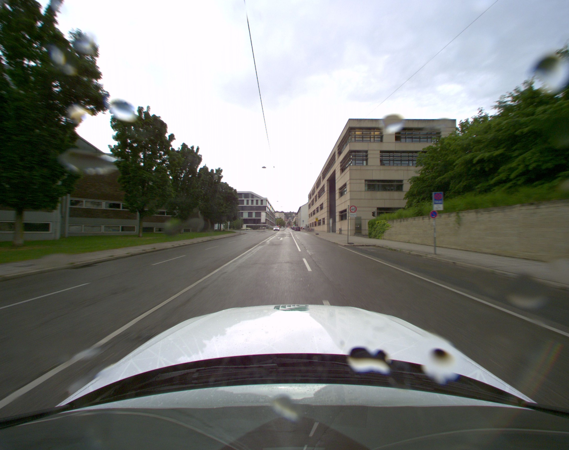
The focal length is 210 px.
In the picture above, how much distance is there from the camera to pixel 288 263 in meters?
8.52

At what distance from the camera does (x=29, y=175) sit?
12.3 metres

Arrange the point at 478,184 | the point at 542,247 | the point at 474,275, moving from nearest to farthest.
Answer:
the point at 474,275 < the point at 542,247 < the point at 478,184

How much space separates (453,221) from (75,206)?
118 feet

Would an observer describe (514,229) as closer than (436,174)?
Yes

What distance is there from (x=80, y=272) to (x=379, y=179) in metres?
33.9

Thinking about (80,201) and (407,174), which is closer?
(80,201)

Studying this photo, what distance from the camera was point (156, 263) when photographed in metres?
9.29

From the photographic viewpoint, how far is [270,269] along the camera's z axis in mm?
7367

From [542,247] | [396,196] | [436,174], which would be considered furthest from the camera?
[396,196]

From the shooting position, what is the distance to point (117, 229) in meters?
27.0

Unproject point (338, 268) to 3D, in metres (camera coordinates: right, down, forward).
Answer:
(1.76, 1.55, 7.47)

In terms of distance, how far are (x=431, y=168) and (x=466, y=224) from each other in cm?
931

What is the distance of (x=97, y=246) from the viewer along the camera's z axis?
45.3 feet

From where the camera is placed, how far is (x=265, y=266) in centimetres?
806

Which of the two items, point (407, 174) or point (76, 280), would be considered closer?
point (76, 280)

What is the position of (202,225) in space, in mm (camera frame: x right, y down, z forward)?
(-22822, 580, 56150)

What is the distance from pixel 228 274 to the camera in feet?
22.2

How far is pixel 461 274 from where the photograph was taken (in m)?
6.91

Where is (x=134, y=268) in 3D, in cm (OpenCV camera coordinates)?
(-590, 169, 817)

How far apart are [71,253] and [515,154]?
81.5ft

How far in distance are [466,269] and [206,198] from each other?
42.6 metres

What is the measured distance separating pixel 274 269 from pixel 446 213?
12.5m
